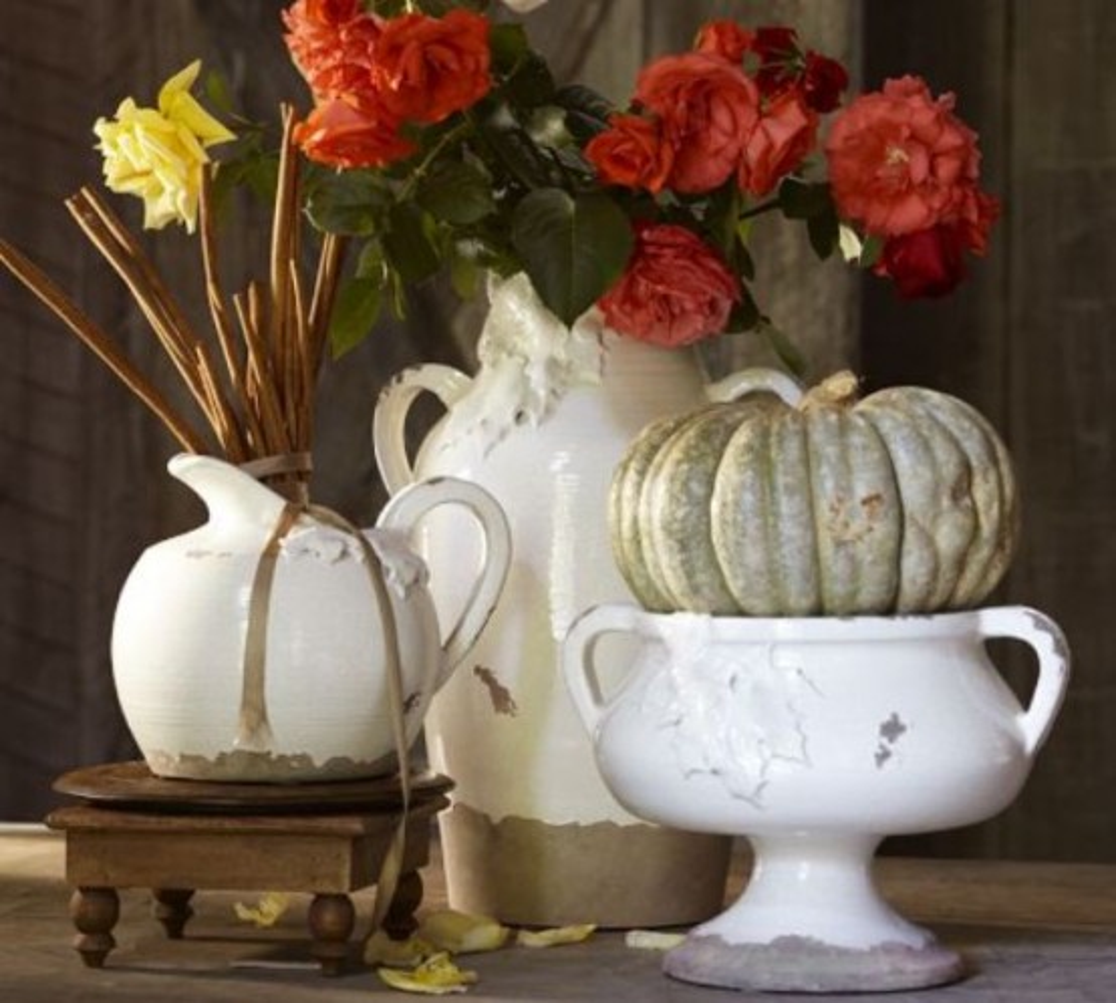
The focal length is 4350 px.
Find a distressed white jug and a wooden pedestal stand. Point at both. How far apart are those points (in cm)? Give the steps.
Distressed white jug: at (556, 570), depth ~ 257.0 cm
Wooden pedestal stand: at (236, 848), depth ~ 241.8 cm
Difference in the image plane ~ 23.4 cm
Depth difference = 257.0 - 241.8 = 15.2 cm
Total distance = sqrt(difference in the image plane**2 + depth difference**2) = sqrt(23.4**2 + 15.2**2) = 27.9 cm
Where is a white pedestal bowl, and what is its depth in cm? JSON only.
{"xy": [814, 768], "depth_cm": 233.9}
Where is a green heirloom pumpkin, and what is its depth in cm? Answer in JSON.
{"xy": [814, 506], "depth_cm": 233.5}
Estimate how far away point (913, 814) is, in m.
2.350
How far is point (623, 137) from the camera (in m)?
2.500
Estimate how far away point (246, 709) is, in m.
2.449
